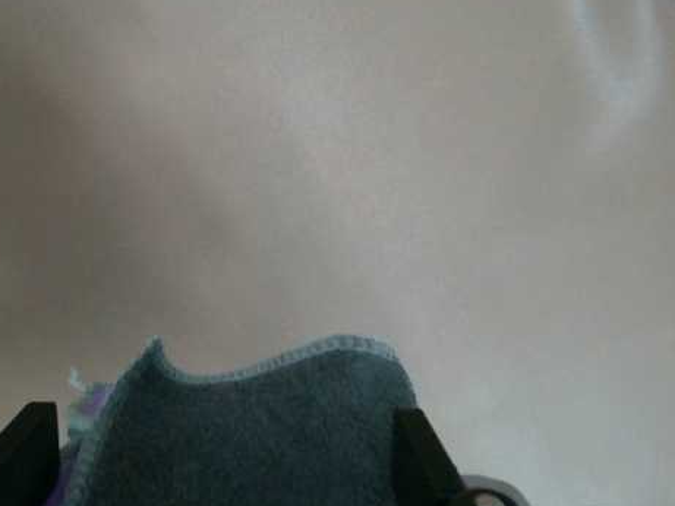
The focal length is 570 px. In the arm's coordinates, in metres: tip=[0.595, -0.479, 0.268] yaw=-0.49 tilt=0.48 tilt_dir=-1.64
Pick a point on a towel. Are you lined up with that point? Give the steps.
Towel: at (245, 454)
Where the gripper would land: (226, 438)
Offset right in the picture ≈ 0.005 m
Offset up in the picture ≈ -0.001 m
Picture right, in the arm's axes = (cos(yaw), sin(yaw)) = (cos(-0.49), sin(-0.49)) = (0.882, -0.471)
Picture up, in the arm's axes = (-sin(yaw), cos(yaw)) = (0.471, 0.882)
Move = offset right · picture right + offset up · picture up = 0.005 · (0.882, -0.471) + (-0.001) · (0.471, 0.882) = (0.004, -0.003) m
Target = tip + move = (0.595, -0.479) + (0.004, -0.003) = (0.599, -0.482) m
Length of the move = √(0.004² + (-0.003)²) = 0.005 m
Lined up (within 0.02 m)? 0.005 < 0.02, so yes
